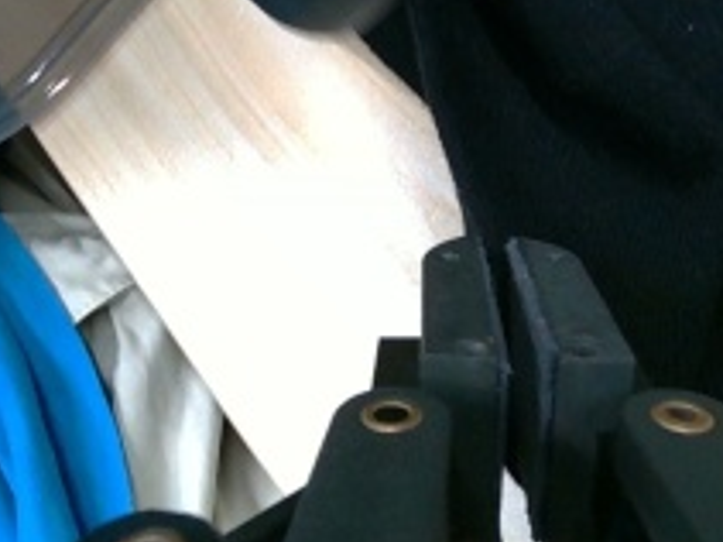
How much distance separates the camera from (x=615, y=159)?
0.132m

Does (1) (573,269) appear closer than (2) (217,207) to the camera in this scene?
Yes

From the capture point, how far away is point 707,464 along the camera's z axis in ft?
0.199

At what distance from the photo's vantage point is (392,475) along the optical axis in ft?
0.205

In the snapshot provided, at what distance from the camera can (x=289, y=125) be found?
177 mm

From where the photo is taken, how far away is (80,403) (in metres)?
0.214

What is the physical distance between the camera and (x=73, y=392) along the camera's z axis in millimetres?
215

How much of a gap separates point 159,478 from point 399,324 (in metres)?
0.099

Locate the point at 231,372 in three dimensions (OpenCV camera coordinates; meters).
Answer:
(-0.029, 0.023, 0.172)

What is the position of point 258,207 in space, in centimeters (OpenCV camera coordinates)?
(-2.3, -1.5, 17.6)

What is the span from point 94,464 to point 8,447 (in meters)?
0.022

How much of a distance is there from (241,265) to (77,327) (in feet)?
0.233

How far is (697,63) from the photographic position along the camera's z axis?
133mm

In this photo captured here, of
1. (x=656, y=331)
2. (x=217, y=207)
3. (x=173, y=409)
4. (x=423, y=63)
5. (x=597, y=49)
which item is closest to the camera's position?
(x=656, y=331)

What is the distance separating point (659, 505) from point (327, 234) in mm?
117

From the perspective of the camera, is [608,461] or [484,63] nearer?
[608,461]

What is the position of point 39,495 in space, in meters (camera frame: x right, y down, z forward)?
(-0.084, 0.059, 0.206)

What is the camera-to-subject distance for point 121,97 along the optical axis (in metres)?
0.196

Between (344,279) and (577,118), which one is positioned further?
(344,279)

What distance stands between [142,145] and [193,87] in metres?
0.020

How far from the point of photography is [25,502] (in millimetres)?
206

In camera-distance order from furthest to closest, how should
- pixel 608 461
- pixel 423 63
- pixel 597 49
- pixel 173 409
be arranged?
pixel 173 409 > pixel 423 63 > pixel 597 49 > pixel 608 461
